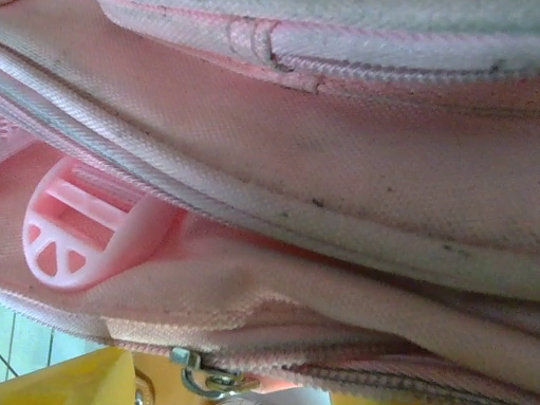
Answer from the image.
> If the metal zipper slider seen at 191,359 and the pink plastic buckle seen at 92,226 were packed into a tray keeping their left-to-right order from the photo, which end would the pink plastic buckle seen at 92,226 go in, left or right?
left
> Would denying that the pink plastic buckle seen at 92,226 is to the right of the metal zipper slider seen at 191,359 be a mistake?
no
